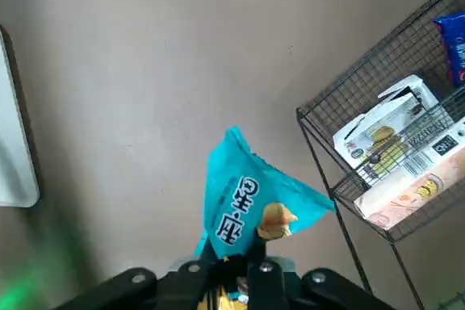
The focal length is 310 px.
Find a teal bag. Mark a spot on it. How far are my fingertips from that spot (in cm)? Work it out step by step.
Where the fingertips would meet: at (239, 240), depth ~ 15.6 cm
Teal bag: at (250, 194), depth ~ 12.6 cm
Ahead = object depth - fingertip depth = 12.6 - 15.6 = -3.0 cm
Right of the fingertips ~ 0.6 cm
Down from the fingertips ~ -2.9 cm
Straight-line distance = sqrt(ahead**2 + right**2 + down**2) = sqrt((-3.0)**2 + 0.6**2 + (-2.9)**2) = 4.2 cm
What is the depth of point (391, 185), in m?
0.34
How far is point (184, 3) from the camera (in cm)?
49.7
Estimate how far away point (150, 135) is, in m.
0.57
